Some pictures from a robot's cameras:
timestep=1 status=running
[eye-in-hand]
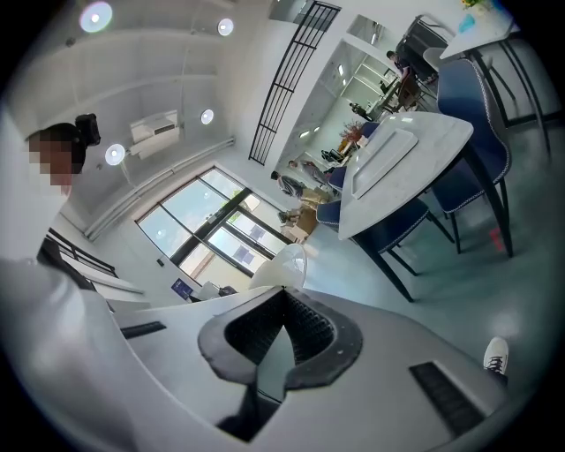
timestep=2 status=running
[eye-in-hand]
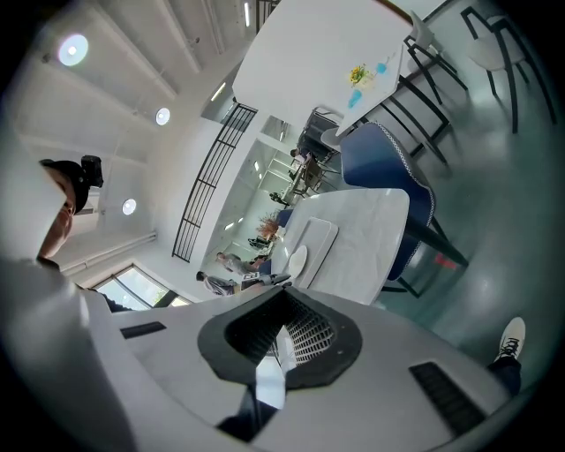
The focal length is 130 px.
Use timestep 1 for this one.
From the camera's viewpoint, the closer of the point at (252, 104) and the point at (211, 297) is the point at (211, 297).
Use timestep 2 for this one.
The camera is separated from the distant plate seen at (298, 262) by 55 centimeters.
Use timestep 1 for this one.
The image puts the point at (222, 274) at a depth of 307 centimeters.
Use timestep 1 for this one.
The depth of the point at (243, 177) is 453 centimeters.
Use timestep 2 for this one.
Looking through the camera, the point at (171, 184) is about 363 centimeters away.
